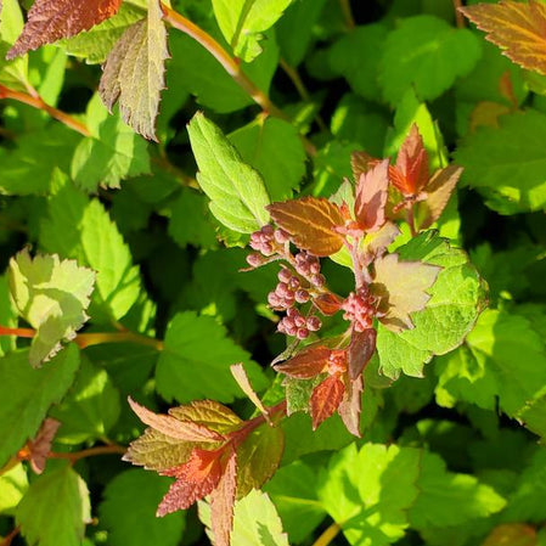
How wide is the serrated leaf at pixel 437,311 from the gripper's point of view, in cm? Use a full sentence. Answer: The serrated leaf at pixel 437,311 measures 2.3 cm across.
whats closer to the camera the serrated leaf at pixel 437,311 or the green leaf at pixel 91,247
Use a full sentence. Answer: In the depth comparison of the serrated leaf at pixel 437,311 and the green leaf at pixel 91,247, the closer one is the serrated leaf.
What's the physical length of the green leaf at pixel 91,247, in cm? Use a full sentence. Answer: In real life, the green leaf at pixel 91,247 is about 4.5 cm long.
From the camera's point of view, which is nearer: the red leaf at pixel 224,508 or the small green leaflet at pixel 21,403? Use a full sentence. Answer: The nearer to the camera, of the red leaf at pixel 224,508 and the small green leaflet at pixel 21,403, is the red leaf.
